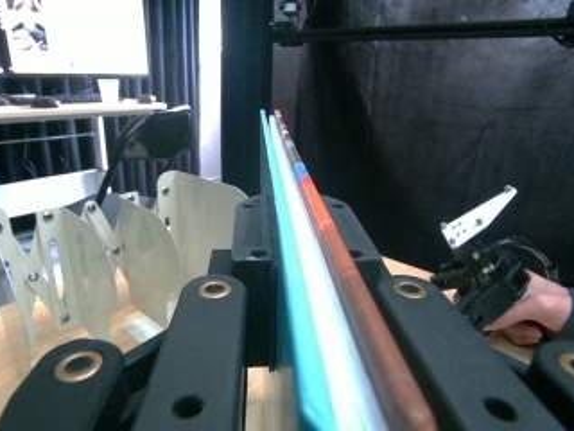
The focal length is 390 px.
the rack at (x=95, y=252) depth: 324 mm
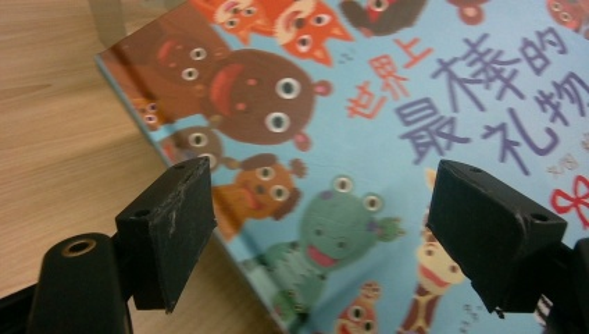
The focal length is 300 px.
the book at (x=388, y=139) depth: 152 mm
